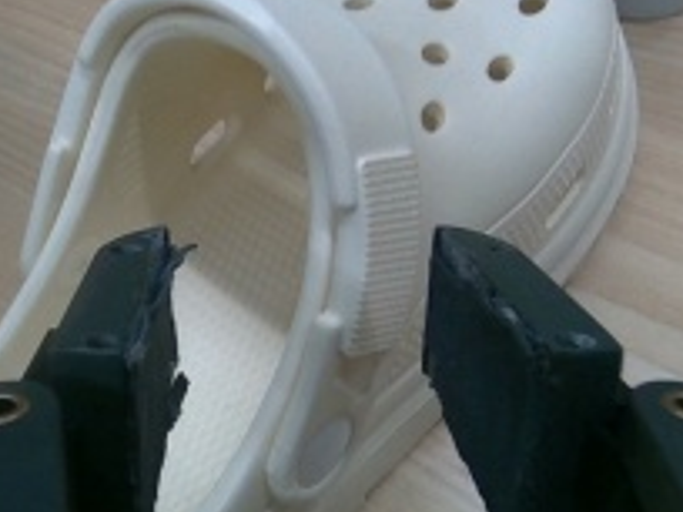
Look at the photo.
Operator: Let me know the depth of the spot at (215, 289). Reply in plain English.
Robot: 21.0 cm from the camera.
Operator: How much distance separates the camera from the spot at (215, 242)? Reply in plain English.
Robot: I'd say 20.8 cm.
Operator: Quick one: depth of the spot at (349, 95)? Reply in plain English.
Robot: 10.8 cm from the camera.
